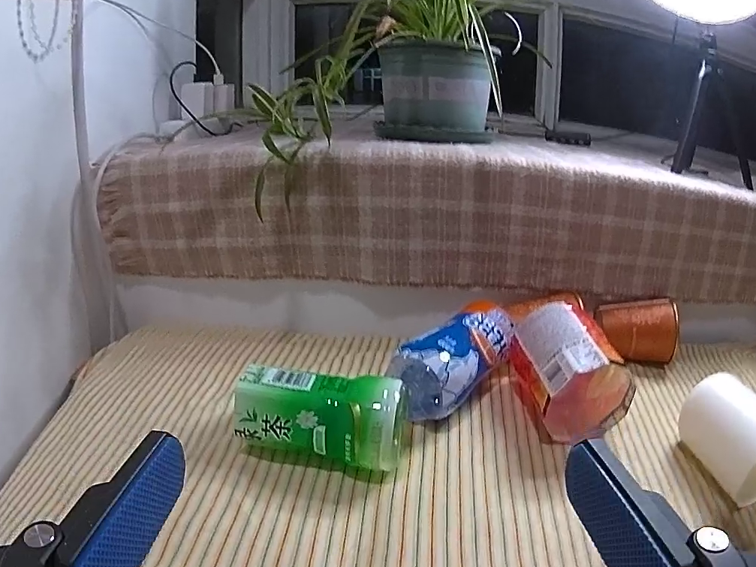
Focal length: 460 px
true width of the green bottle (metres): 0.06
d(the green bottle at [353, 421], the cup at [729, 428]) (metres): 0.28
